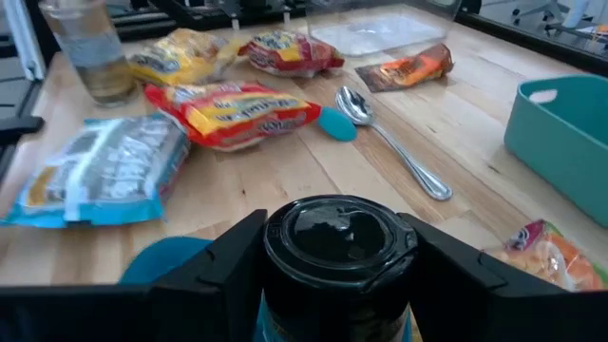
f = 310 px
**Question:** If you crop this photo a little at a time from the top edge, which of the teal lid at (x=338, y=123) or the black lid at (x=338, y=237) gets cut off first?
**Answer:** the teal lid

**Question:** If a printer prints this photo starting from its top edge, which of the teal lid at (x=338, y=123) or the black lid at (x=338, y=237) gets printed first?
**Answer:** the teal lid

